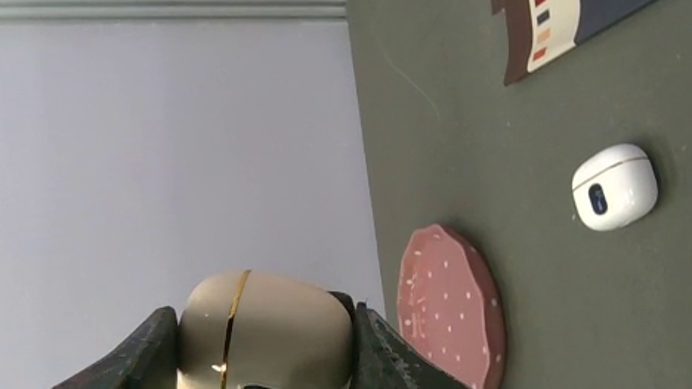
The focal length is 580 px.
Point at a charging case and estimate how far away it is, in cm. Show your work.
Location: (615, 185)
Endpoints: (575, 200), (654, 174)
Size in the image = sqrt((654 - 575)**2 + (200 - 174)**2) = 83 px
Physical size ~ 4.7 cm
Depth = focal length * physical size / size in the image = 580 * 4.7 / 83 = 32.8 cm
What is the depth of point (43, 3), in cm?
82.2
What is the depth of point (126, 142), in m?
0.822
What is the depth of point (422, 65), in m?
0.619
